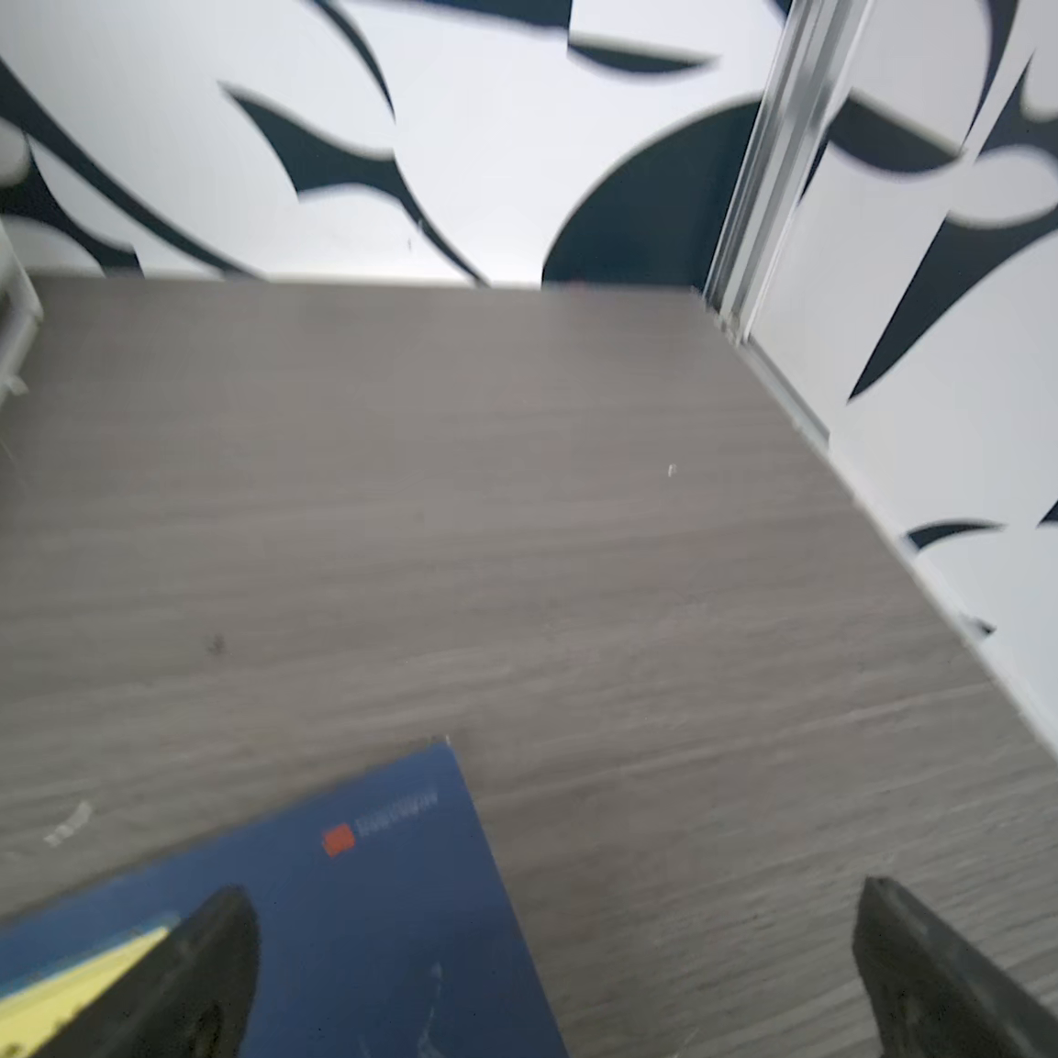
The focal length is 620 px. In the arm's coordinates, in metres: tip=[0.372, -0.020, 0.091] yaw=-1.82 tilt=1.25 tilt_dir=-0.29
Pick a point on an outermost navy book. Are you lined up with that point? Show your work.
Outermost navy book: pixel (309, 957)
Spot straight below the gripper: (519, 1018)
Gap right in the image ≈ -0.052 m
Gap up in the image ≈ 0.011 m
Image right, in the arm's axes = (cos(yaw), sin(yaw)) = (cos(-1.82), sin(-1.82)) = (-0.247, -0.969)
Image up, in the arm's axes = (-sin(yaw), cos(yaw)) = (0.969, -0.247)
Move = gap right · image right + gap up · image up = -0.052 · (-0.247, -0.969) + 0.011 · (0.969, -0.247) = (0.024, 0.048) m
Target = tip + move = (0.372, -0.020) + (0.024, 0.048) = (0.396, 0.028) m
Length of the move = √(0.024² + 0.048²) = 0.054 m
Lined up (within 0.02 m)? 0.054 ≥ 0.02, so no
